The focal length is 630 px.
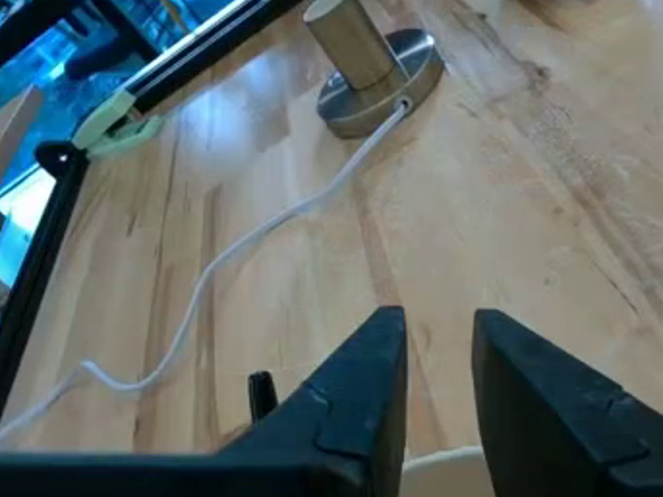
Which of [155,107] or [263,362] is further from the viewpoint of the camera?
[155,107]

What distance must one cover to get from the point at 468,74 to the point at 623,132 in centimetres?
13.6

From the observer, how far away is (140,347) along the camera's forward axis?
421mm

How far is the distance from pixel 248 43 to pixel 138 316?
15.17 inches

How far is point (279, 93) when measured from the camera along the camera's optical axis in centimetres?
56.5

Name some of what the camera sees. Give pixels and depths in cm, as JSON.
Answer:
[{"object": "round silvery socket", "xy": [368, 58], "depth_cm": 41.4}]

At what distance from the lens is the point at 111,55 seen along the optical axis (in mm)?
3040

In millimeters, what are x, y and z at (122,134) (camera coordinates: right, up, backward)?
(-234, 129, -711)

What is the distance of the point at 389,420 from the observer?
73 mm

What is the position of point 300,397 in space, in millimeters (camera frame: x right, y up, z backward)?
(-3, -17, -72)

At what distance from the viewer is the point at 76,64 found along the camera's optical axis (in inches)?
122.61

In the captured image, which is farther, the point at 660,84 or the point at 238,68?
the point at 238,68

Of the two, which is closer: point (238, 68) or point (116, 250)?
point (116, 250)

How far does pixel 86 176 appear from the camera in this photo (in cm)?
72.9

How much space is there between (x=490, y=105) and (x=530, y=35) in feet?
0.21

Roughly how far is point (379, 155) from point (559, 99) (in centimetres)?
11.8

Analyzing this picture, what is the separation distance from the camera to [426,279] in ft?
1.01

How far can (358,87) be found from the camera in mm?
431
